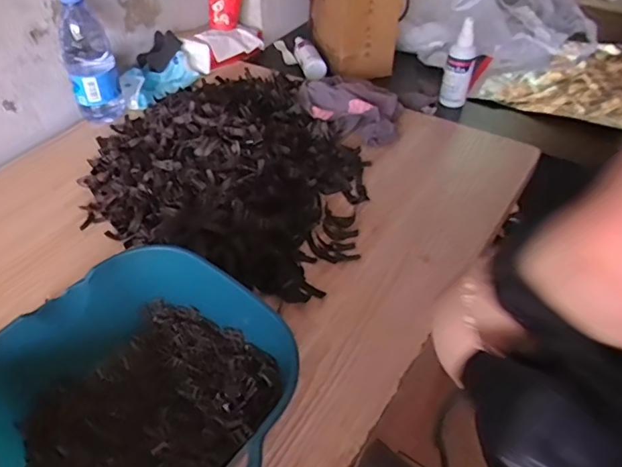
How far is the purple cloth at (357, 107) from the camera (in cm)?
74.4
